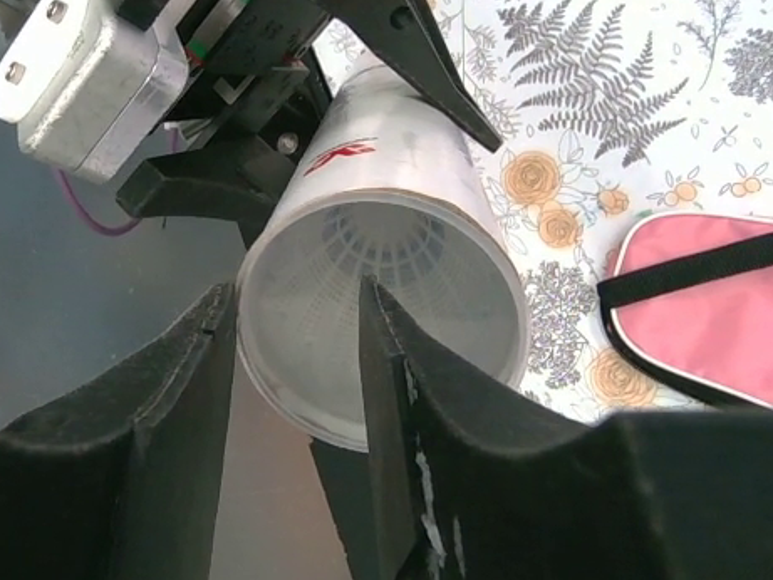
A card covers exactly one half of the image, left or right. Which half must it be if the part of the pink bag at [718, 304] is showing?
left

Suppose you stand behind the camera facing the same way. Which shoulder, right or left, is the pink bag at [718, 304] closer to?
right

